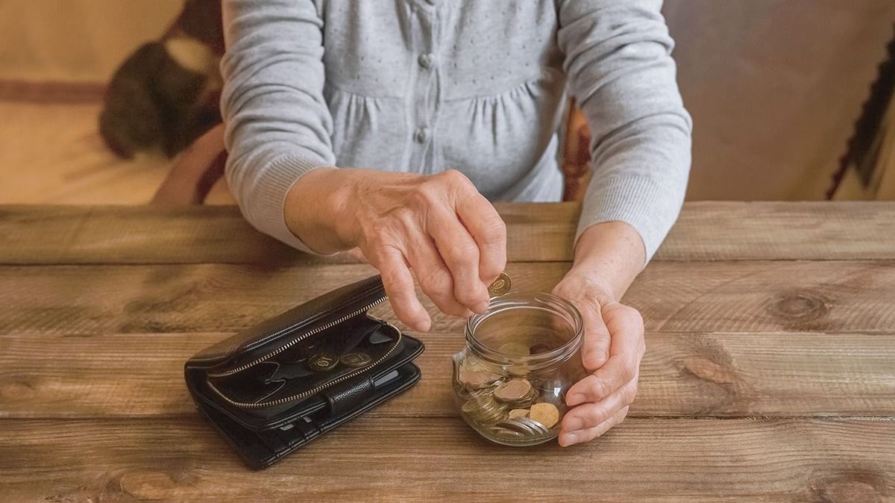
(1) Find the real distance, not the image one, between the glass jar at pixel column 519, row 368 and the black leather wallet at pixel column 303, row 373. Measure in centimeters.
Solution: 16.1cm.
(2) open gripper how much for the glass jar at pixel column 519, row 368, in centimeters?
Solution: 8.2cm.
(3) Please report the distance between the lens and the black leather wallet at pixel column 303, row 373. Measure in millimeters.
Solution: 957mm.
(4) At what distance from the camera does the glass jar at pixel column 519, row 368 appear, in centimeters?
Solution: 92.9cm.
